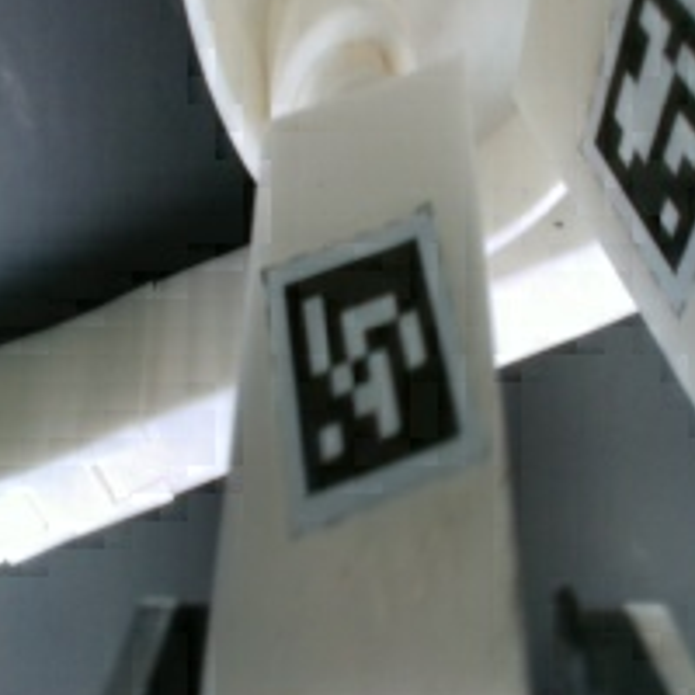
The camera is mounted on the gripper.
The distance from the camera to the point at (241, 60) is 0.115 meters.
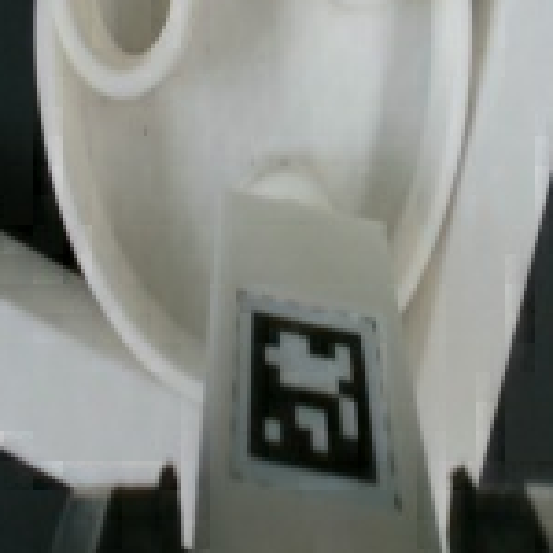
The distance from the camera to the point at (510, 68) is 0.136 meters.
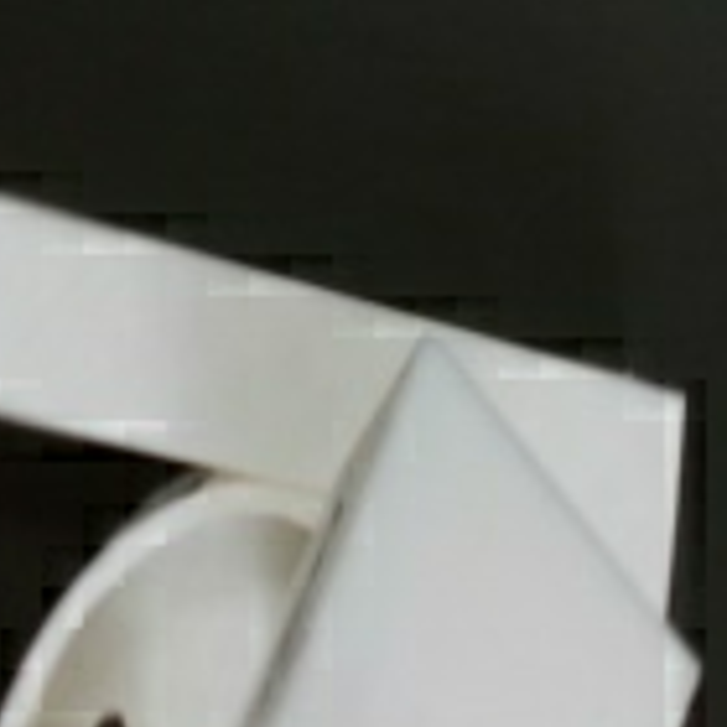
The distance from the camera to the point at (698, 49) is 0.177 meters.
